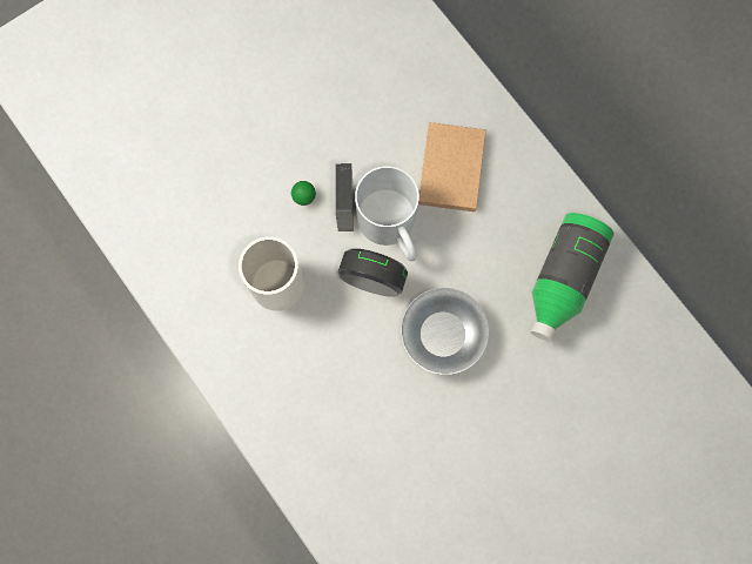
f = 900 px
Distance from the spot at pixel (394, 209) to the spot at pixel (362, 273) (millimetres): 136
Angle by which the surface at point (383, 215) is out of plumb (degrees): 90
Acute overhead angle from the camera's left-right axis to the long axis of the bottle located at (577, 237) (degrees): 65
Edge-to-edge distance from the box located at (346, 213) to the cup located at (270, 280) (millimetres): 71
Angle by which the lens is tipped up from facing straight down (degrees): 13
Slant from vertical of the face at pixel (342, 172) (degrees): 89
